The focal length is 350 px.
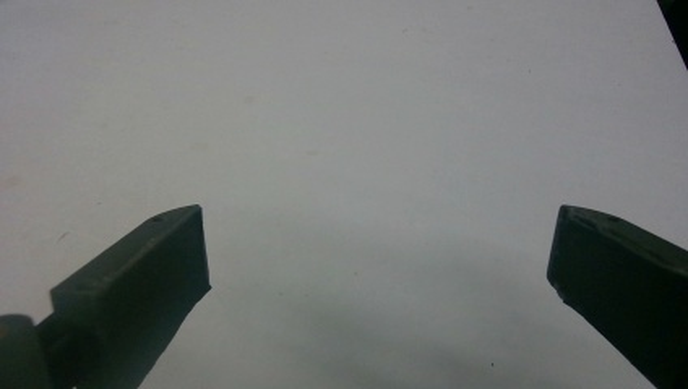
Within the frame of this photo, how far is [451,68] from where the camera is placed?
0.233 metres

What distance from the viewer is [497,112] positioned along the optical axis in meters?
0.204

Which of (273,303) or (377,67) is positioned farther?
(377,67)

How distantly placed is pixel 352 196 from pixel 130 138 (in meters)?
0.132

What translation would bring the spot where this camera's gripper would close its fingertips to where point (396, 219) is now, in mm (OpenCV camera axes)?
(15, 5, 47)

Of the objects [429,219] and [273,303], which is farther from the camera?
[429,219]

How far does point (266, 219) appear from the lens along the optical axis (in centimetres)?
16.0

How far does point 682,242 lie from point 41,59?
402 millimetres

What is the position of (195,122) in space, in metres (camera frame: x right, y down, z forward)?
(-0.086, -0.042, 0.205)

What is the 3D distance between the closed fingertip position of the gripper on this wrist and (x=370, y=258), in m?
0.040

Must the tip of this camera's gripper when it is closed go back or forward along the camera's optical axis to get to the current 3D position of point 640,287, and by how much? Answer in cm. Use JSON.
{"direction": "back", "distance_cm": 4.4}

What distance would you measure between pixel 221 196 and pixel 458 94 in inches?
5.90

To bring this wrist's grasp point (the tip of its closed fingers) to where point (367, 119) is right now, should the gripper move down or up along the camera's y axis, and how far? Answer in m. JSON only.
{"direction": "up", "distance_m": 0.050}

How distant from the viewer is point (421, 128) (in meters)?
0.196

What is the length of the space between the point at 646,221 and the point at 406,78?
0.147 meters

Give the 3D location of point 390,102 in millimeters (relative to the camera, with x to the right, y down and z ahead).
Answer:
(28, -55, 211)

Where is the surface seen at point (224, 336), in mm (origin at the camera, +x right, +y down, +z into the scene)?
(-43, 52, 128)

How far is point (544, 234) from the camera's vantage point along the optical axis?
15.3 centimetres

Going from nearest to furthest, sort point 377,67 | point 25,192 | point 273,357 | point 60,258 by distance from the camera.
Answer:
point 273,357, point 60,258, point 25,192, point 377,67

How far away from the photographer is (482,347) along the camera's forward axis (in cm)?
12.5

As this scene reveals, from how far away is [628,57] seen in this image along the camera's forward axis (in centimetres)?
23.5

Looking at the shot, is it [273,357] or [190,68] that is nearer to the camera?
[273,357]

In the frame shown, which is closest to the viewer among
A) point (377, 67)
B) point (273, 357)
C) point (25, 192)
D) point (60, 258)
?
point (273, 357)

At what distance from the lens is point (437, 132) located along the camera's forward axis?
0.637 ft

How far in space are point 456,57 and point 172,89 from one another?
0.626 ft

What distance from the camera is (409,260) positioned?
0.146m
